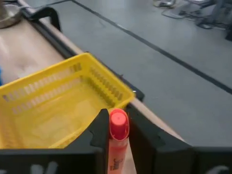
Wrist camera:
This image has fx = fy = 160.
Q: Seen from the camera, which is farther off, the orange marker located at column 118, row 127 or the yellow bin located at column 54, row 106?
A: The yellow bin.
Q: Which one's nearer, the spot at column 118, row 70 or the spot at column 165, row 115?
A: The spot at column 165, row 115.
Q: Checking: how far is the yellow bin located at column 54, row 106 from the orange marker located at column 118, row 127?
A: ~0.17 m.
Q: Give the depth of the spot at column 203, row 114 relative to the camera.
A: ~1.31 m.
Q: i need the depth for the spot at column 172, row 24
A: ~2.40 m.
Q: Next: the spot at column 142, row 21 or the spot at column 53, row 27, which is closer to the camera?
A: The spot at column 53, row 27.
